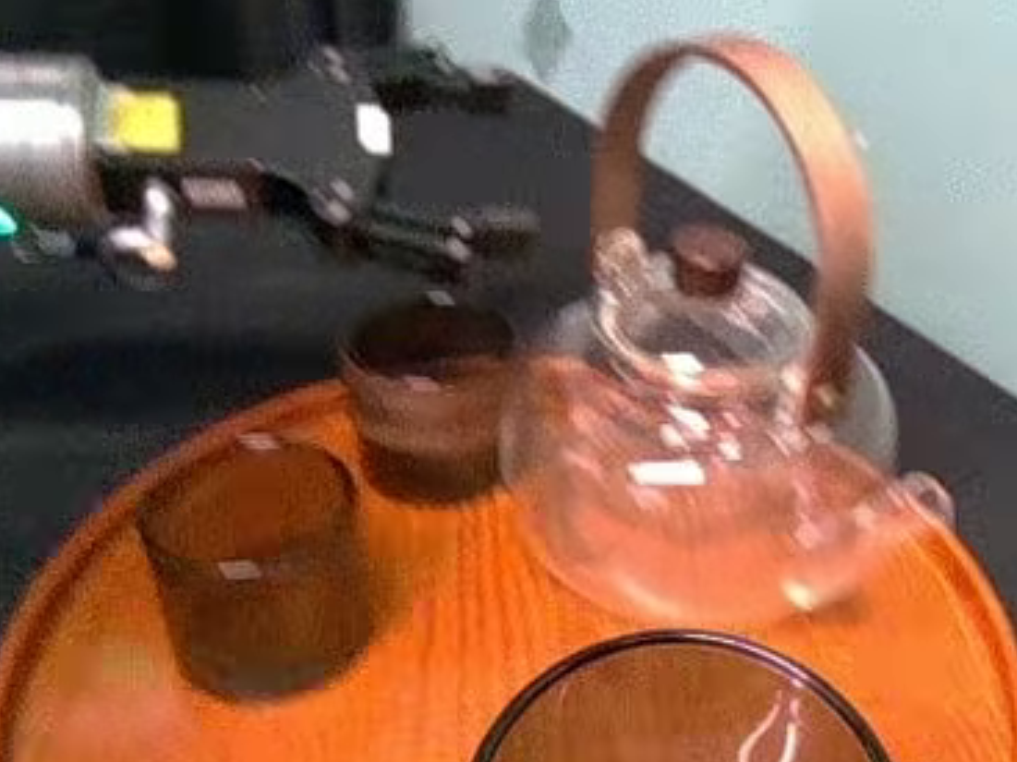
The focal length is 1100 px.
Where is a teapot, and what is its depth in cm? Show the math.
Position in the image: (699, 419)
Endpoints: (621, 85), (761, 618)
Size in the image = sqrt((761 - 621)^2 + (618 - 85)^2) = 551 px
Physical size ≈ 18.4 cm
Depth = focal length * physical size / size in the image = 1100 * 18.4 / 551 = 36.7 cm
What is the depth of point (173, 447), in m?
0.462
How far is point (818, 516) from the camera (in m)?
0.351
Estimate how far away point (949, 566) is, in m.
0.411
